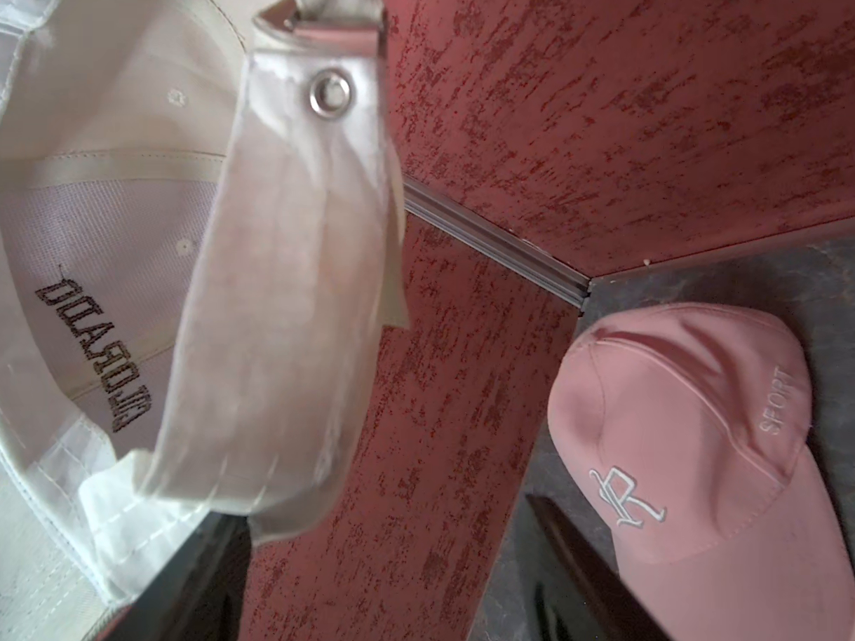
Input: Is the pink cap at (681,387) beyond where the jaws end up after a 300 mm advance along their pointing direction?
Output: No
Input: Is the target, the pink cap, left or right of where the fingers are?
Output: Right
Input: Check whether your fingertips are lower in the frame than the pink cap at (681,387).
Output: Yes
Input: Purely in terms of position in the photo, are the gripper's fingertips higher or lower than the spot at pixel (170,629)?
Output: Higher
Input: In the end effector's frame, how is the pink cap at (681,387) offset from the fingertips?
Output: 203 mm to the right / 127 mm down / 186 mm forward
